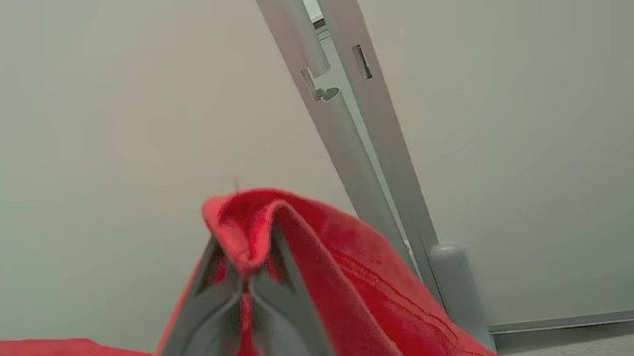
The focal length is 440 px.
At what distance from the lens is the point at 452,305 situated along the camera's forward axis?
59.0 cm

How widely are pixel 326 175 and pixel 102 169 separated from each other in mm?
270

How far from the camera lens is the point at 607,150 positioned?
479 mm

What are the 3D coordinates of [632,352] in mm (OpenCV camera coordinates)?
(192, 107, 299)

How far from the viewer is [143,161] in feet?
1.613

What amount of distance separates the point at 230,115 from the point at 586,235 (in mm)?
409

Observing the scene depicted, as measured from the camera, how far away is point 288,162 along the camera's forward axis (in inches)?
19.34

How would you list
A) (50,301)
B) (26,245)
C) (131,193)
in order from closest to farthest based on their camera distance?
(131,193) < (26,245) < (50,301)

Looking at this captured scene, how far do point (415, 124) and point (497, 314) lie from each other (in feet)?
0.962

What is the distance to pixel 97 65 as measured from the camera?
1.422 feet

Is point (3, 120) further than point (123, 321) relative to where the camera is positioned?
No

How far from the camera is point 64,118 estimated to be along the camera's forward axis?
0.464 metres

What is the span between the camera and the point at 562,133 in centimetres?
47.1

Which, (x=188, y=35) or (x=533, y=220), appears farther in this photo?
(x=533, y=220)

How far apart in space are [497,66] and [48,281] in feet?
2.122

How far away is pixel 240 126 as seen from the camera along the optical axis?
0.469m

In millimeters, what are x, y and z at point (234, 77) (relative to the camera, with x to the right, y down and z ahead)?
(-82, -103, 441)
